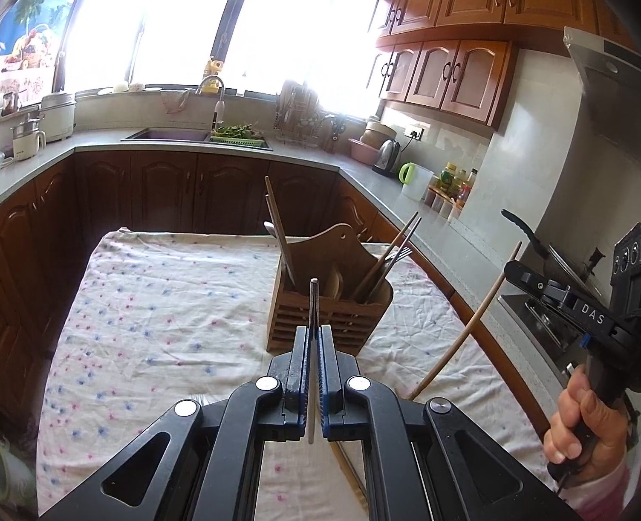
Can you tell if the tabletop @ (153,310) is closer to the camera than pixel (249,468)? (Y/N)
N
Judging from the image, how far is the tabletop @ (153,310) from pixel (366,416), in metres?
0.390m
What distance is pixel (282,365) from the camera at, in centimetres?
9.1cm
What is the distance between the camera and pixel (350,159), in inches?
64.3in
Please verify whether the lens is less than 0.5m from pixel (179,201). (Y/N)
N
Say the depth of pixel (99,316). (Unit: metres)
0.292m
